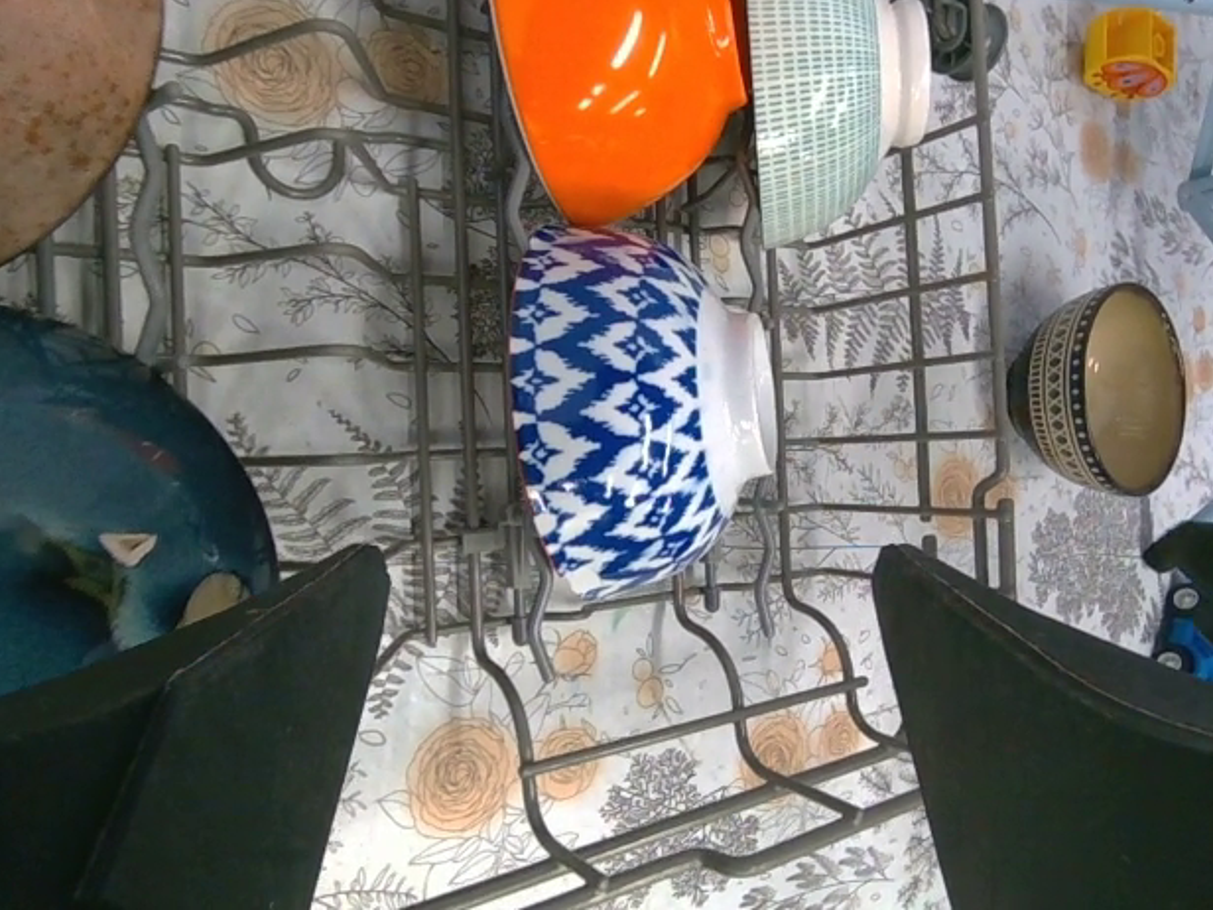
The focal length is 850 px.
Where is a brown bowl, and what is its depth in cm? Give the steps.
Pixel: (1097, 377)
Endpoints: (1096, 292), (1096, 487)
Span in pixels = 487 - 292 = 195 px
Actual span ≈ 9.8 cm
Distance from the camera = focal length · actual span / span in pixels = 850 · 9.8 / 195 = 42.7 cm
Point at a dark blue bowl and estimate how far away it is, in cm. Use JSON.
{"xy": [6, 446], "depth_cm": 14.3}
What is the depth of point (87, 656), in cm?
14.2
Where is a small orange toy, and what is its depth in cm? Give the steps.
Pixel: (1131, 32)
Endpoints: (1084, 54), (1174, 54)
Span in pixels = 1174 - 1084 = 90 px
Actual span ≈ 5.4 cm
Distance from the camera = focal length · actual span / span in pixels = 850 · 5.4 / 90 = 51.0 cm
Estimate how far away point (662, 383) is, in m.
0.22
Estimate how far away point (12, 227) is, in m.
0.17
